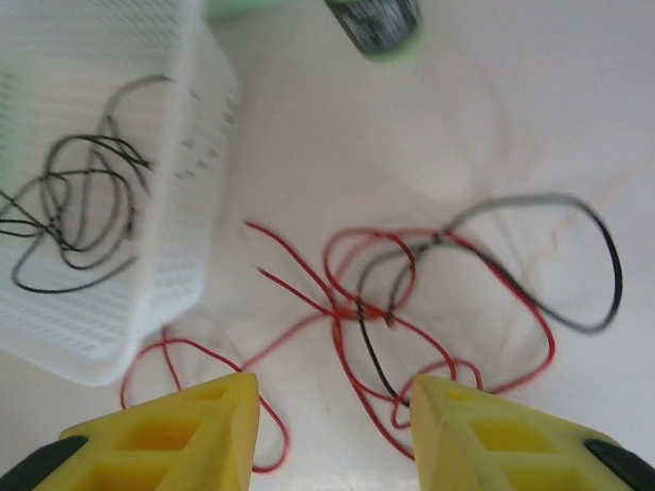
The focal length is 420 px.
Query: Which object has the greater depth, point <26, 56> or point <197, 66>?
Result: point <26, 56>
Query: What's the distance from my viewpoint to point <378, 426>?
Result: 0.282 m
Query: how far apart point <339, 143> and point <181, 338>
Result: 0.206 m
